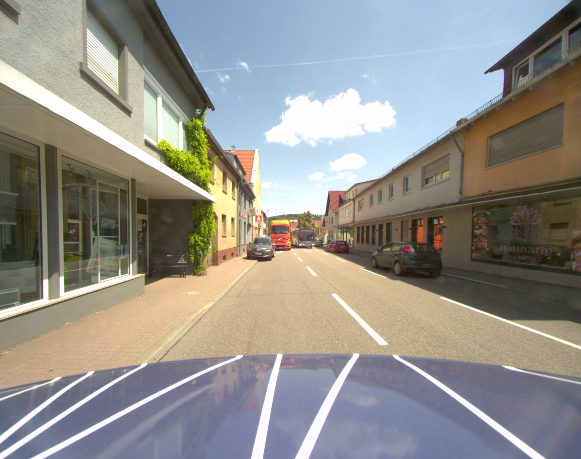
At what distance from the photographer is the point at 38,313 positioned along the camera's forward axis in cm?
315

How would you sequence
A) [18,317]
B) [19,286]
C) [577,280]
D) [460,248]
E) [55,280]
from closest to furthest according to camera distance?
[18,317] < [19,286] < [55,280] < [577,280] < [460,248]

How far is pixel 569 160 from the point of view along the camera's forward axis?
24.0 ft

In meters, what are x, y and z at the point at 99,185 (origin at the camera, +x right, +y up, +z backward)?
(-4.45, 1.01, -5.10)

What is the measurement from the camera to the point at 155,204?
851 cm

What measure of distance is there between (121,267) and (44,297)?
6.12 feet

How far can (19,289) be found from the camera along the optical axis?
310cm

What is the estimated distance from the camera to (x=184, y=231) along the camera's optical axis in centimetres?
867

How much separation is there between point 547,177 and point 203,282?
39.8 ft

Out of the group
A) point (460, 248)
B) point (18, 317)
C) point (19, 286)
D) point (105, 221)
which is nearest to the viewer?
point (18, 317)

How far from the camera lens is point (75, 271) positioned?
450cm

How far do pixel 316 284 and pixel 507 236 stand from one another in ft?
26.9

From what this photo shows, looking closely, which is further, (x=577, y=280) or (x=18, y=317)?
(x=577, y=280)

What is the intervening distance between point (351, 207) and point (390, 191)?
12.6 meters

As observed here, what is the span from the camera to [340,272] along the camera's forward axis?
1077cm

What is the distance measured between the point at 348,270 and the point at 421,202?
7.24 meters

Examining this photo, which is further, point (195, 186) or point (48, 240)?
point (195, 186)

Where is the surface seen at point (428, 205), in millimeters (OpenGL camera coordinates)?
(8166, 1402, -13968)

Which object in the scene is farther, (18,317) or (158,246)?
(158,246)

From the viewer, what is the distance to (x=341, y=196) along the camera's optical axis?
48.3 metres

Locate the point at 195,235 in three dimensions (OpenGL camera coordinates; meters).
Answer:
(-3.78, -0.26, -8.75)

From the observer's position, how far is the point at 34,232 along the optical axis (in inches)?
141

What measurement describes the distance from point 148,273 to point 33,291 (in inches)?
216
